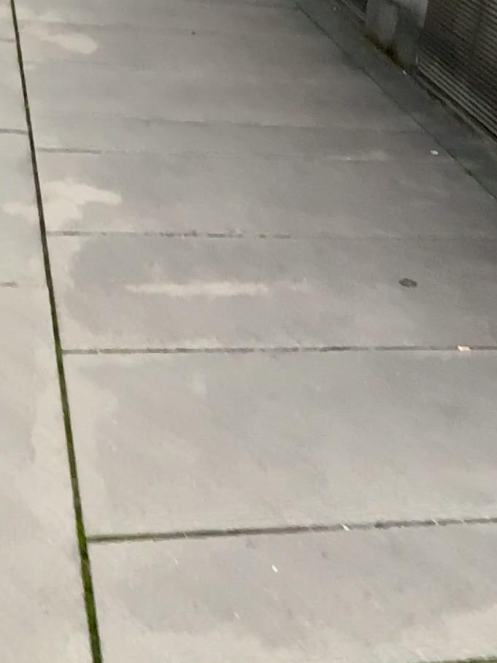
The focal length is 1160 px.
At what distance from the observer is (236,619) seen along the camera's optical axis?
213 centimetres

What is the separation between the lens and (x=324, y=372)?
2957 millimetres

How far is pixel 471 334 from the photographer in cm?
324

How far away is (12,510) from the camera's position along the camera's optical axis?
234 cm

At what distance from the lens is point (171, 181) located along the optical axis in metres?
4.06

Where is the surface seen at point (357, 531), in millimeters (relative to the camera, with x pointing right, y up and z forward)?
(224, -410, 2411)

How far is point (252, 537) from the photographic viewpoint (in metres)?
2.36

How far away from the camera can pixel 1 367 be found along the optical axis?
2811mm

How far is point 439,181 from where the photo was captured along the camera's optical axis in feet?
14.5

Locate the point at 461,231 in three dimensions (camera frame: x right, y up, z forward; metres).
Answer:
(0.73, 0.35, 3.96)

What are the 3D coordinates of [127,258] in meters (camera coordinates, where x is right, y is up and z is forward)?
(-0.36, 0.22, 3.44)

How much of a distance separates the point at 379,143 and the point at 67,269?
188 centimetres

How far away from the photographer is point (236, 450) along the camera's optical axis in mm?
2623
